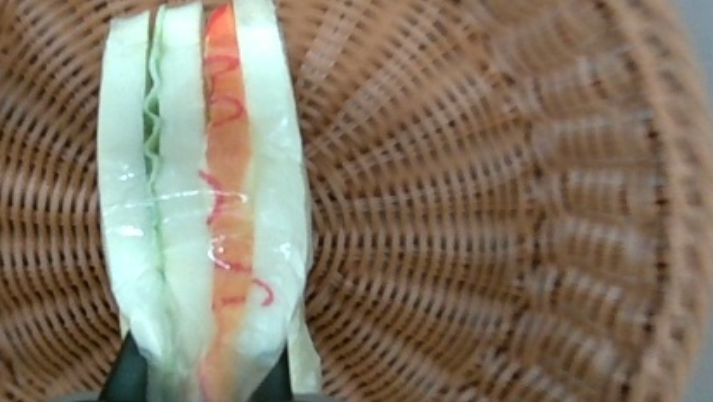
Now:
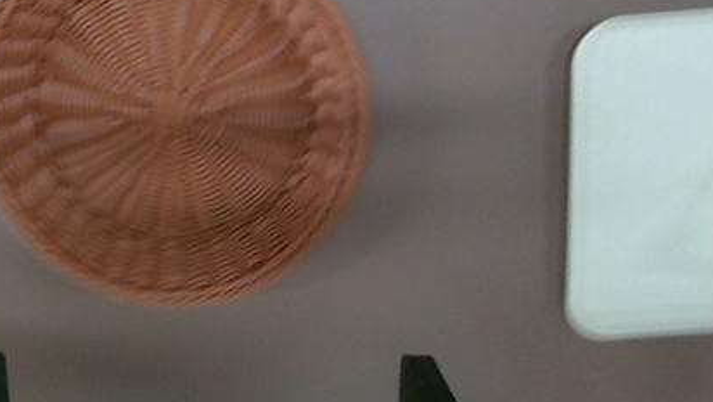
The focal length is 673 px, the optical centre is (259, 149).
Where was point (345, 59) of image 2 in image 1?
[684, 271]
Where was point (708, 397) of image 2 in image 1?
out of view
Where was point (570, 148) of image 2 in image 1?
out of view
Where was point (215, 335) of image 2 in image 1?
out of view
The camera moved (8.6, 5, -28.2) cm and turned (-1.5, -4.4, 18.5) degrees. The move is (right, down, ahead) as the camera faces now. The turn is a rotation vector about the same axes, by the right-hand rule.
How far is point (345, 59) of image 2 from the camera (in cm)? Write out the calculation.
Match in image 1: (684, 271)
Lens distortion: small
Without the rotation = (684, 271) rotated by (1.5, 4.4, -18.5) degrees = (774, 102)
Disparity in x = 774 − 345 = 429 px
Pixels from centre = 774 − 259 = 515 px
Depth = (focal length × move right − pixels from centre × move ahead) ÷ disparity = (673 × 8.6 − 515 × (-28.2)) ÷ 429 = (5787.8 − (-14523)) ÷ 429 = 20310.8 ÷ 429 = 47.3 cm
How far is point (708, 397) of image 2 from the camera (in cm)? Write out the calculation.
Match in image 1: out of view, so can't triangulate
Depth ≈ 58.5 cm
